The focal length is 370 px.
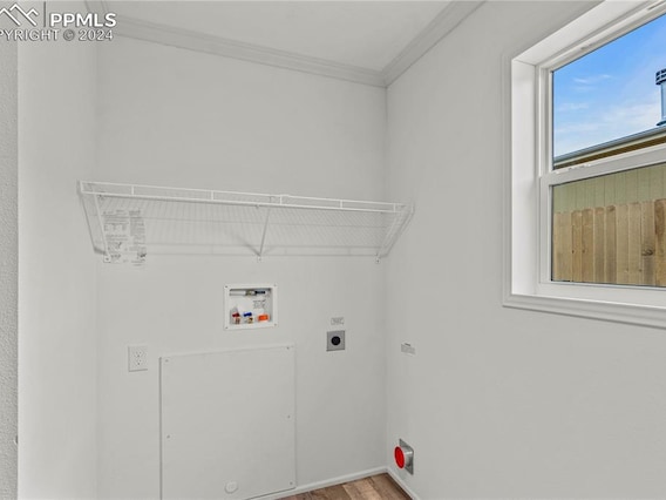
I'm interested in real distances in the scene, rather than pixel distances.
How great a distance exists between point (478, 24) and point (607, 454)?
5.22 ft

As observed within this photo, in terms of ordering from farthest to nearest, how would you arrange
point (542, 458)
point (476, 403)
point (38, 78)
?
point (476, 403)
point (542, 458)
point (38, 78)

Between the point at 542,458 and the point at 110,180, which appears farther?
the point at 110,180

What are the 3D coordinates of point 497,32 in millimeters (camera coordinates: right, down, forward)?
(634, -836, 1415)

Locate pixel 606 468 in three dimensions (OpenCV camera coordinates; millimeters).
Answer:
(789, 630, 1050)

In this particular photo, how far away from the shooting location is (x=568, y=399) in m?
1.15

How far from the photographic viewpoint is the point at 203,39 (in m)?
1.86

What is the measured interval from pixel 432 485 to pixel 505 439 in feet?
2.04

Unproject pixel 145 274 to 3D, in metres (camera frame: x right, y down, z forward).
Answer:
(-0.88, 0.11, 1.80)

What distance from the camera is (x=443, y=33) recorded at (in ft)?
5.57

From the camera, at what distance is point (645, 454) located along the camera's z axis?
0.96m

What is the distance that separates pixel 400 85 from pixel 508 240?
1.19 meters

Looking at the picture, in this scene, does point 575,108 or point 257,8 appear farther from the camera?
point 257,8

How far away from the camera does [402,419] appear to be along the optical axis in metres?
2.07

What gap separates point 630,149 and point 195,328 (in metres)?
1.89

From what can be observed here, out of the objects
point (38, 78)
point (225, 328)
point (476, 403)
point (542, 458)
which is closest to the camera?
point (38, 78)

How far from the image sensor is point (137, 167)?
5.87 ft

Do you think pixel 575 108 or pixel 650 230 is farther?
pixel 575 108

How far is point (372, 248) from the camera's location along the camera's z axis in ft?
7.32

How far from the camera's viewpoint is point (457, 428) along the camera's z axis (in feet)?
5.38

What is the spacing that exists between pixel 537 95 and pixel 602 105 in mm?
242

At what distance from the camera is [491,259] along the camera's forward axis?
146cm

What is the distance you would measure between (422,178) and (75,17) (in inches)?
60.8
